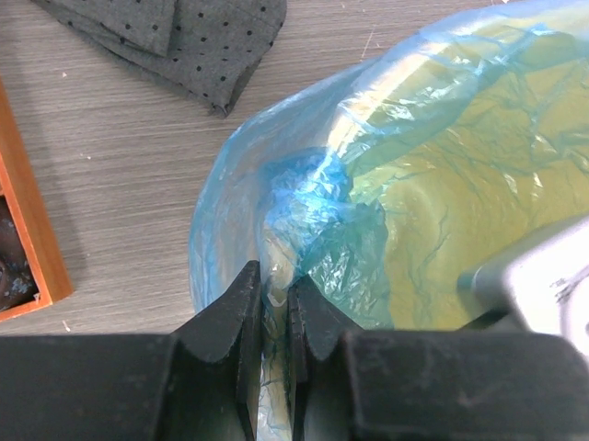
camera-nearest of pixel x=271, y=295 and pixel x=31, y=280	Pixel x=271, y=295
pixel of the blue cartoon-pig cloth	Not in this picture
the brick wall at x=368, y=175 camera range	No brick wall in this image
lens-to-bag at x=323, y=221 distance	12.2 cm
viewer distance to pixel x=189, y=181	35.1 cm
